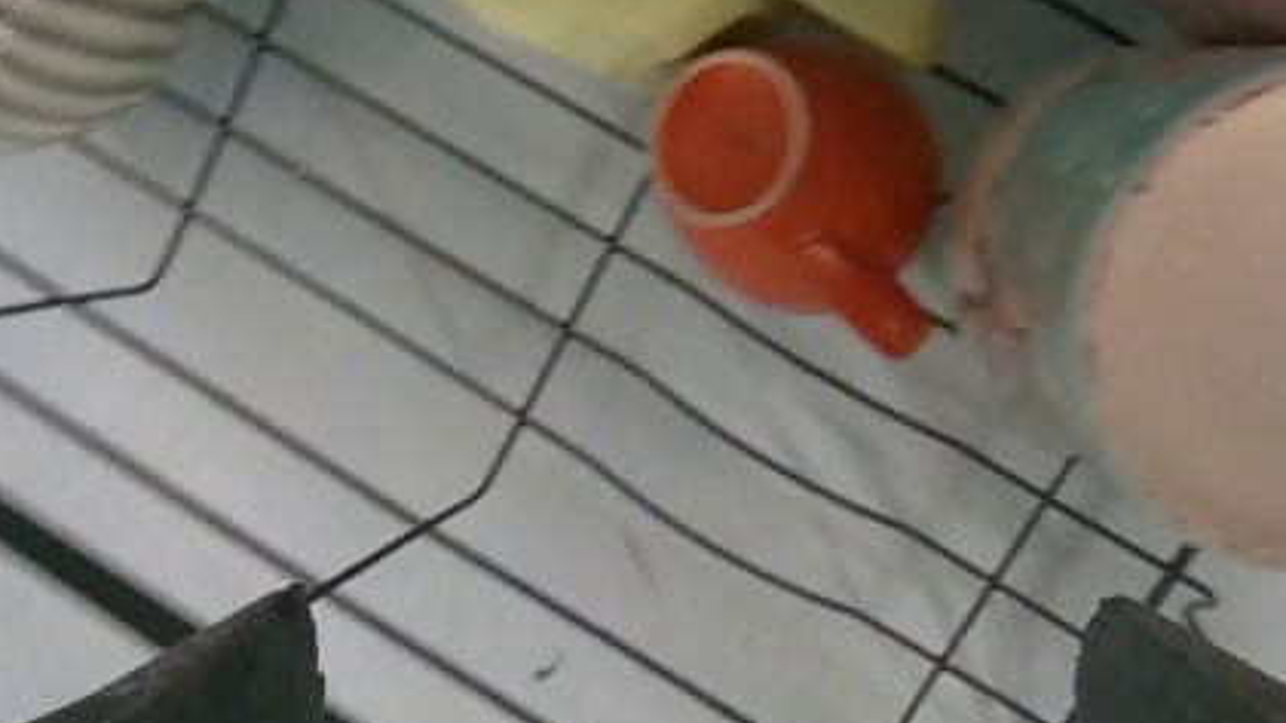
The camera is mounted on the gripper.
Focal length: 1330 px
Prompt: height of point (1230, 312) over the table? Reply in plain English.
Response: Relative to the table, the height of point (1230, 312) is 0.166 meters.

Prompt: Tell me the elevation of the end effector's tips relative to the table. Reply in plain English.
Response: To bring its tips level with the table, the hand must descend 0.227 meters.

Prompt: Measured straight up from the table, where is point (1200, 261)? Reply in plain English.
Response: Point (1200, 261) is 0.167 meters above the table.

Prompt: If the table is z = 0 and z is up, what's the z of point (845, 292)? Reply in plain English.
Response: Relative to the table, the height of point (845, 292) is 0.067 meters.

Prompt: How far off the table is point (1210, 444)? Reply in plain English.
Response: Point (1210, 444) is 0.165 meters above the table.

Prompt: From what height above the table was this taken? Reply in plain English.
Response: The camera is 0.367 meters above the table.

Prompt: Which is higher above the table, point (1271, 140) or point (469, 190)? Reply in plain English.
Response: Of point (1271, 140) and point (469, 190), point (1271, 140) is higher.

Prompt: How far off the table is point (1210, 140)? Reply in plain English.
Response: Point (1210, 140) is 0.168 meters above the table.

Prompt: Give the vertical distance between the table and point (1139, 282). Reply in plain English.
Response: Relative to the table, the height of point (1139, 282) is 0.168 meters.

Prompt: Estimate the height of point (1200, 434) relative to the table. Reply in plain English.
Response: Point (1200, 434) is 0.166 meters above the table.

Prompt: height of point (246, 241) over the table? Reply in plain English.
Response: Relative to the table, the height of point (246, 241) is 0.000 meters.

